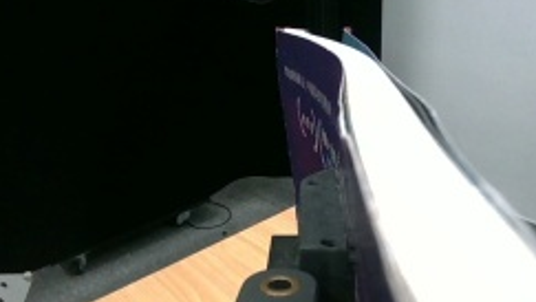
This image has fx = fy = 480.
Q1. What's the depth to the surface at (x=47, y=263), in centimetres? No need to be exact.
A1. 147 centimetres

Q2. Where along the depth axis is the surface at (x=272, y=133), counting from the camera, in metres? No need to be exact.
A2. 1.86 metres

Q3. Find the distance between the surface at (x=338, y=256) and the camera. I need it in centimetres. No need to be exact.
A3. 8 centimetres

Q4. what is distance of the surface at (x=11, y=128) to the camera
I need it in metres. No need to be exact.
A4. 1.28 metres

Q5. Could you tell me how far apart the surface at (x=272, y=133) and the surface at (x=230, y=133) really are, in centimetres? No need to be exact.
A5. 19 centimetres

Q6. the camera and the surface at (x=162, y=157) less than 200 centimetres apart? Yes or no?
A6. yes

